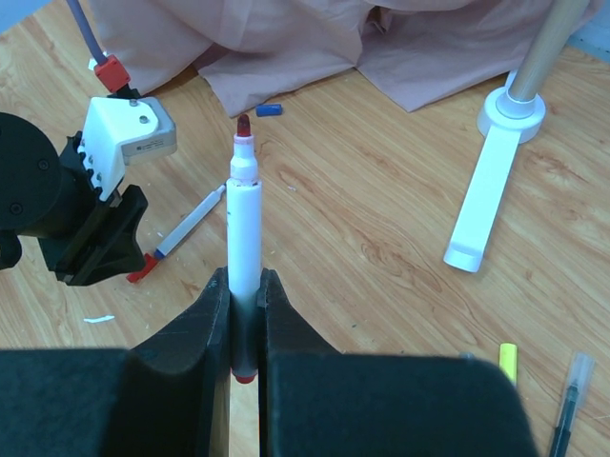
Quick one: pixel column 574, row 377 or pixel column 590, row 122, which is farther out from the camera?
Pixel column 590, row 122 is deeper.
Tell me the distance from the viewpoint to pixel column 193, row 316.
Somewhere near 9.5 centimetres.
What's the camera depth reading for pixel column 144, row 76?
I'd say 49.0 centimetres.
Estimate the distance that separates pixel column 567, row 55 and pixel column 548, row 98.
It comes to 6.9 centimetres.
